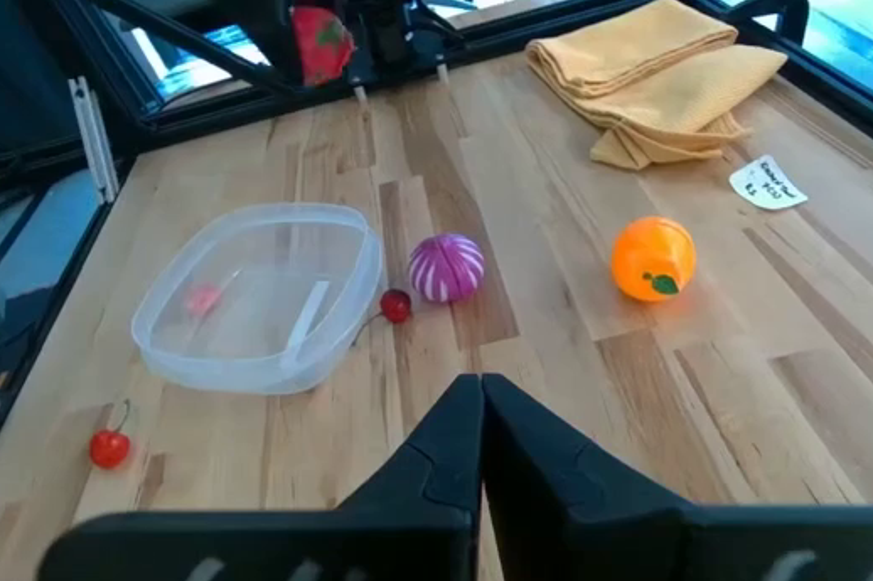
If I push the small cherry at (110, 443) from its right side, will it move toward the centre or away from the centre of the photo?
away from the centre
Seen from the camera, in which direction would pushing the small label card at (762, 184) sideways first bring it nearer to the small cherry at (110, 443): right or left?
left
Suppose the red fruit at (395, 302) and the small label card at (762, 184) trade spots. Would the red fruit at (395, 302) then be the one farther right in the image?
yes
